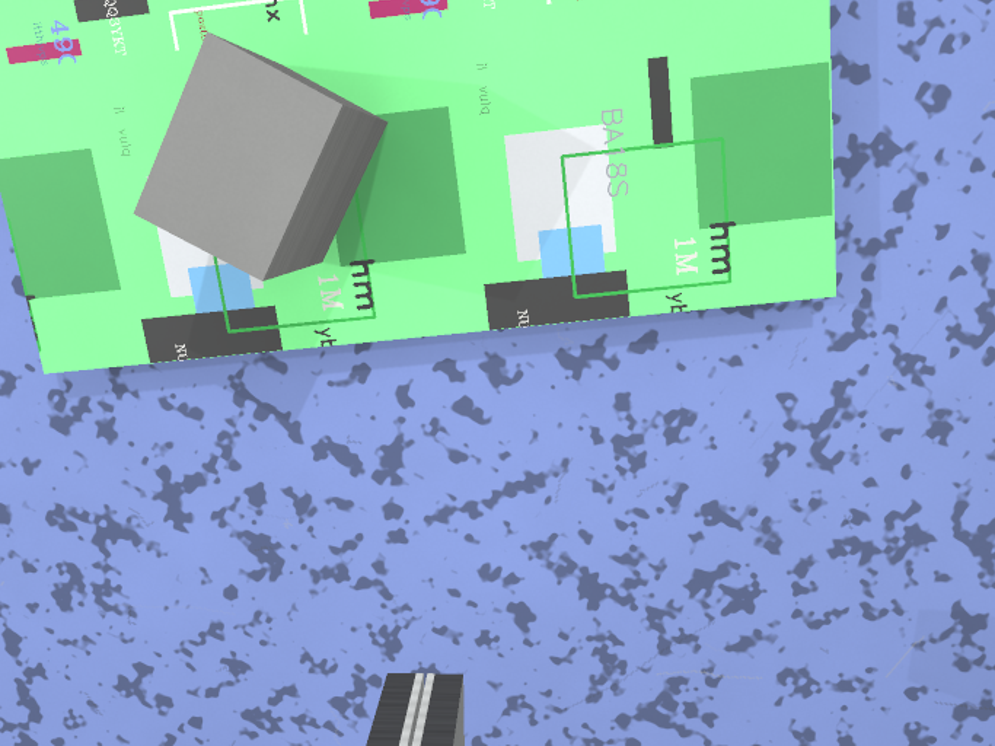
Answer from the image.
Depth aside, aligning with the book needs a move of 0 in right and 4 in up.
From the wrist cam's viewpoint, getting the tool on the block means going up.
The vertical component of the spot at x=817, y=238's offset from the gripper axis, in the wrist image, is 3 in up.
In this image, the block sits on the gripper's left.
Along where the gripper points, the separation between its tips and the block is 2 in.
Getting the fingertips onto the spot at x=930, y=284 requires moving 5 in right, 3 in up and 4 in forward.
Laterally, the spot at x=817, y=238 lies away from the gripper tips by 4 in right.
